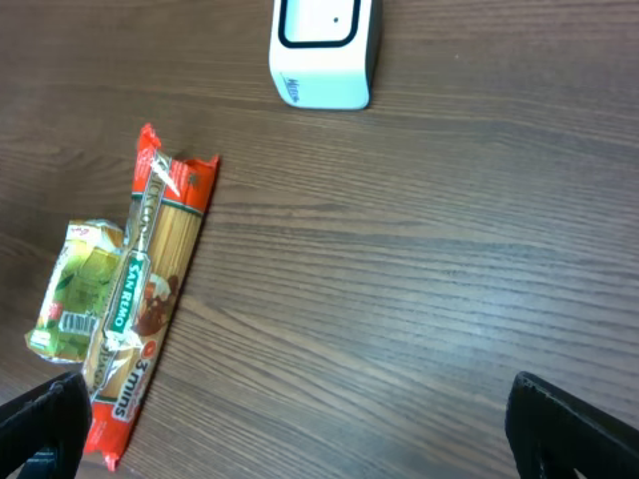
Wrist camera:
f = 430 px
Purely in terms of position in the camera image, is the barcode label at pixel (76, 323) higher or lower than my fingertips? Higher.
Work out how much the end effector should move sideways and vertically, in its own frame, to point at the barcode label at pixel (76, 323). Left 20.5 cm / down 16.7 cm.
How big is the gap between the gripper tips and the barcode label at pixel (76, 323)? 36.8 cm.
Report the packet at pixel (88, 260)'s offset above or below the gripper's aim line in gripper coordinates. Down 11.9 cm.
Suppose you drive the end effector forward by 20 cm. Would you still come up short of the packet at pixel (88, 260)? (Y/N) Y.
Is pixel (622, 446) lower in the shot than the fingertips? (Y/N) Y.
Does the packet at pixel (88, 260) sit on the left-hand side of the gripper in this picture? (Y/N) Y.
